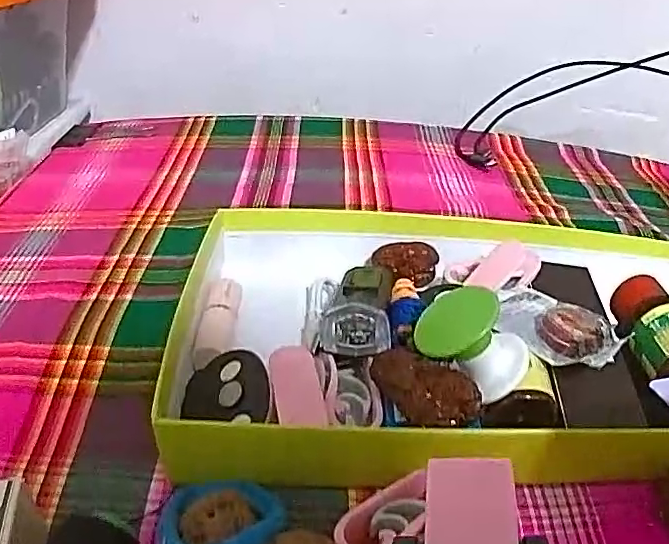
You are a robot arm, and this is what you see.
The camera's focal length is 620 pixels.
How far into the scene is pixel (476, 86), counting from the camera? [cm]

~65 cm

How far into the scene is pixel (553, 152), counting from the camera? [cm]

~53 cm

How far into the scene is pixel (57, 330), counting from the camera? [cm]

~29 cm

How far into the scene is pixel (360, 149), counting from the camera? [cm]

~49 cm

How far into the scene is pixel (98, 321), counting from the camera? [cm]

~30 cm

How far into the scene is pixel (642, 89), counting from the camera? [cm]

~64 cm

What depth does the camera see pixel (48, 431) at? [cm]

~24 cm

